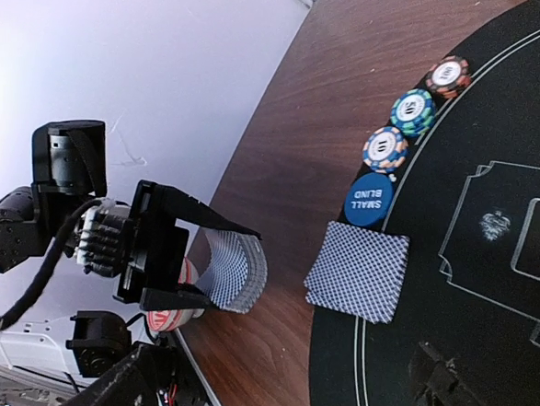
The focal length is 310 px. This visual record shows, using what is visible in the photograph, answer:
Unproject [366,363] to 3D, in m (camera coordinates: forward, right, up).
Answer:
(0.187, 0.065, -0.110)

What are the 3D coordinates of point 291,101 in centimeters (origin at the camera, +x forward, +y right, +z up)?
(45.1, 3.1, 15.1)

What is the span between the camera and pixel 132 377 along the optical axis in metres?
0.08

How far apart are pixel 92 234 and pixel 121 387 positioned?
0.11 m

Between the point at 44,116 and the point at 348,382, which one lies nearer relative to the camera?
the point at 348,382

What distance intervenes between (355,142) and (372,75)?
90mm

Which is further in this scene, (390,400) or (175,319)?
(175,319)

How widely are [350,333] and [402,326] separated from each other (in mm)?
44

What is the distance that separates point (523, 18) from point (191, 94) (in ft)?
1.75

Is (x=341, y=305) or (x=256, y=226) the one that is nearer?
(x=341, y=305)

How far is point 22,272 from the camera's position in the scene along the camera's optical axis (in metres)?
0.44

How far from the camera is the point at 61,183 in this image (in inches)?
9.08

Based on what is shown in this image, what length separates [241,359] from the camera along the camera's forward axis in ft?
0.98

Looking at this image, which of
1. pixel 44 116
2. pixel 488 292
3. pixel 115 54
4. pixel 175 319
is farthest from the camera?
pixel 115 54

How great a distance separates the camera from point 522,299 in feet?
0.41

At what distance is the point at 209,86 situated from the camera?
56.8cm

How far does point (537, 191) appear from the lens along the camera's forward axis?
13.7cm

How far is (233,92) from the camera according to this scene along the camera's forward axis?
591 mm

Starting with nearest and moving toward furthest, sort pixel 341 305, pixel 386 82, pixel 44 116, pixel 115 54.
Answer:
pixel 341 305 → pixel 386 82 → pixel 44 116 → pixel 115 54

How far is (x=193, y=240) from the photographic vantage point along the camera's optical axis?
1.747 feet

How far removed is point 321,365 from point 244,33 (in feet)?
1.98

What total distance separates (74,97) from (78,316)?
1.209 feet

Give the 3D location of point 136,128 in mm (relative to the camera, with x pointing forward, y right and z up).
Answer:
(524, -243, 135)
